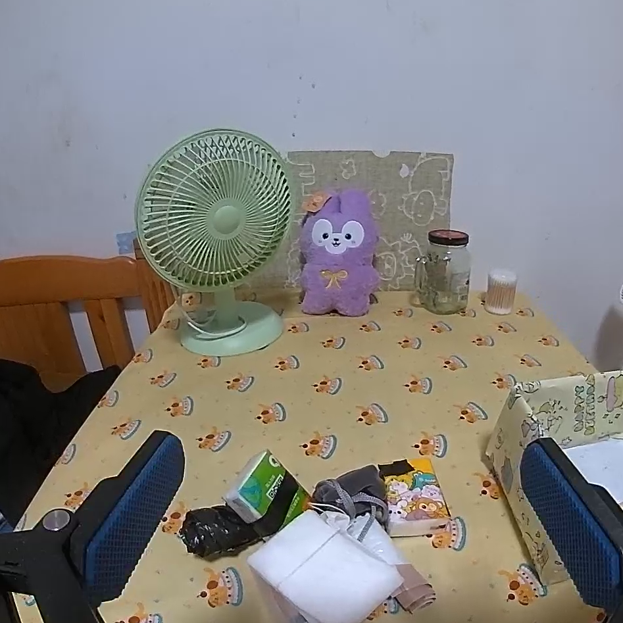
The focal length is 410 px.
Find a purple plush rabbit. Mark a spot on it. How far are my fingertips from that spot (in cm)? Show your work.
Where the fingertips would meet: at (350, 424), depth ≈ 13.1 cm
Purple plush rabbit: at (340, 264), depth ≈ 68.3 cm
Ahead = object depth - fingertip depth = 68.3 - 13.1 = 55.2 cm
Right of the fingertips ≈ -1.8 cm
Down from the fingertips ≈ -12.8 cm
Total distance = √(ahead² + right² + down²) = √(55.2² + (-1.8)² + (-12.8)²) = 56.7 cm
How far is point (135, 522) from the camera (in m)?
0.076
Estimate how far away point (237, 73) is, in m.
0.627
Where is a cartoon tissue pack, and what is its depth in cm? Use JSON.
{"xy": [419, 497], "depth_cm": 31.2}
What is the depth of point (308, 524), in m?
0.263
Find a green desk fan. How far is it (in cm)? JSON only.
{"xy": [218, 241], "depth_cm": 47.6}
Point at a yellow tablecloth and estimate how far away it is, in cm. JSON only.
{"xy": [347, 385], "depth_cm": 51.7}
